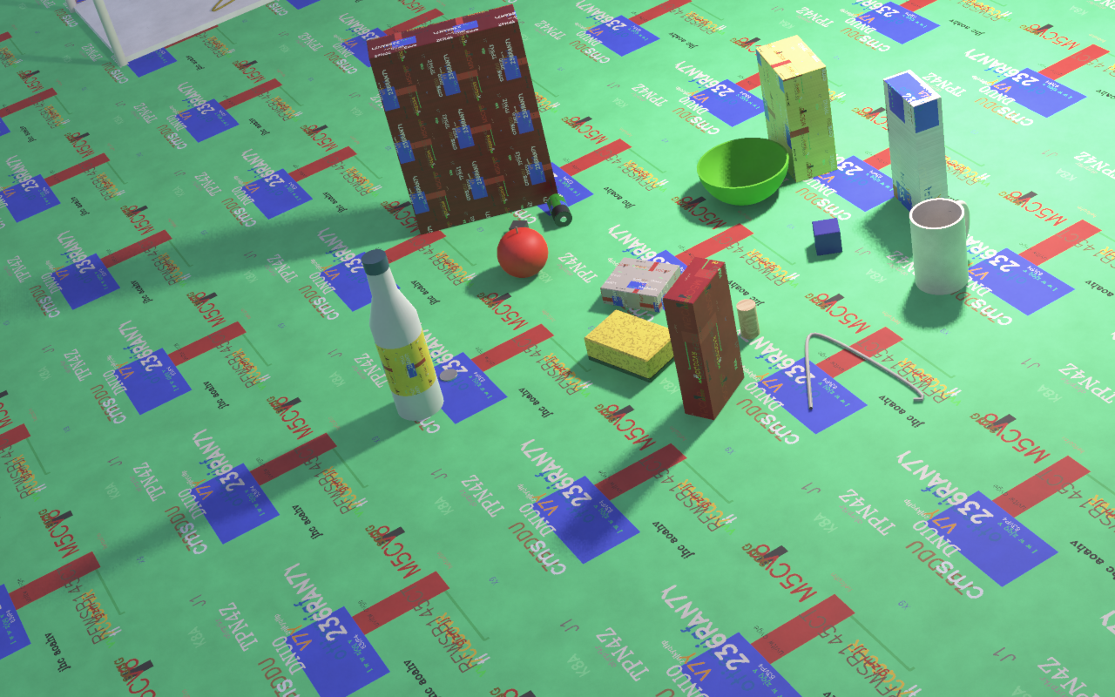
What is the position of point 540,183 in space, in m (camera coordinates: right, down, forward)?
(-0.024, -0.235, 2.482)

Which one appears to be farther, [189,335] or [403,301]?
[189,335]

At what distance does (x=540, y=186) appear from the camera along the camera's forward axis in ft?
8.155

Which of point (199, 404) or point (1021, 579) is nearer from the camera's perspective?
point (1021, 579)

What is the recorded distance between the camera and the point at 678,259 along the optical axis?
2331mm

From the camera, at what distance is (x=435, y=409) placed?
216.9 centimetres

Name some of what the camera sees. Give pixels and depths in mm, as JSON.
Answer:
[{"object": "mug", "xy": [940, 245], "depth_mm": 2115}, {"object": "block", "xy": [827, 236], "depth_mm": 2256}]

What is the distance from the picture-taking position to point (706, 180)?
7.788 ft

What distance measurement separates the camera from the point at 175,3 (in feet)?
10.788

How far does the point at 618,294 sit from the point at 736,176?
1.008ft

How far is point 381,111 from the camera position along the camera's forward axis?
9.238 ft

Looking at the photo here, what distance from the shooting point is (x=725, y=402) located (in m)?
2.075

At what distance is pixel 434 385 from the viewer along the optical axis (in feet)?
7.078

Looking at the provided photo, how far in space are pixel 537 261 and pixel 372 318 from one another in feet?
1.055

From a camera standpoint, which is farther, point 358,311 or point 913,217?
point 358,311

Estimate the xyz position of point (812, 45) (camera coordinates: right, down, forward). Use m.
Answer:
(0.397, -0.472, 2.711)

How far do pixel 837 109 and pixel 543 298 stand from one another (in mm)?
563

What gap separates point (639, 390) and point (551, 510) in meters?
0.221
